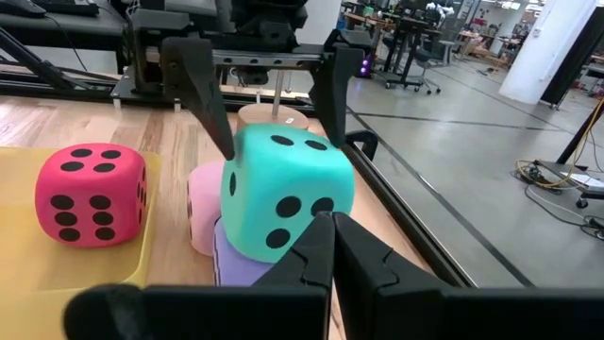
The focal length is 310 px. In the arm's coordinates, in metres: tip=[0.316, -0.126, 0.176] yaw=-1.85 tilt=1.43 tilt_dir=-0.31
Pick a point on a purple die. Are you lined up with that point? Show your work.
Purple die: pixel (247, 266)
Where the gripper would land if it went straight down: below the picture
Error right in the picture ≈ -0.031 m
Error up in the picture ≈ 0.075 m
Picture right, in the arm's axes = (cos(yaw), sin(yaw)) = (cos(-1.85), sin(-1.85)) = (-0.276, -0.961)
Picture up, in the arm's axes = (-sin(yaw), cos(yaw)) = (0.961, -0.276)
Move = error right * picture right + error up * picture up = -0.031 * (-0.276, -0.961) + 0.075 * (0.961, -0.276) = (0.081, 0.009) m
Target = tip + move = (0.316, -0.126) + (0.081, 0.009) = (0.397, -0.117) m
Distance to move = sqrt(0.081^2 + 0.009^2) = 0.081 m
Lined up (within 0.02 m)? 0.081 >= 0.02, so no
